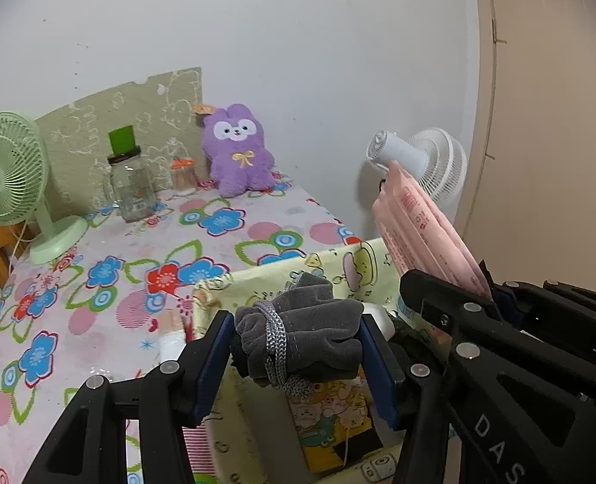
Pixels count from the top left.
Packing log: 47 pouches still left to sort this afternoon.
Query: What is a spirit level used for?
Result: It is used to check whether a surface is perfectly horizontal or vertical.
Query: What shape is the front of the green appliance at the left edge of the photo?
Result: Round
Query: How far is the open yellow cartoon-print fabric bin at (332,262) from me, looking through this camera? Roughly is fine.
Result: Its depth is about 8 in.
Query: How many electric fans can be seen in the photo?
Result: Two fans
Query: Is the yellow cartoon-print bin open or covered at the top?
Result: The bin is open at the top.
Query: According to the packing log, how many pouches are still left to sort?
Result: 47 pouches
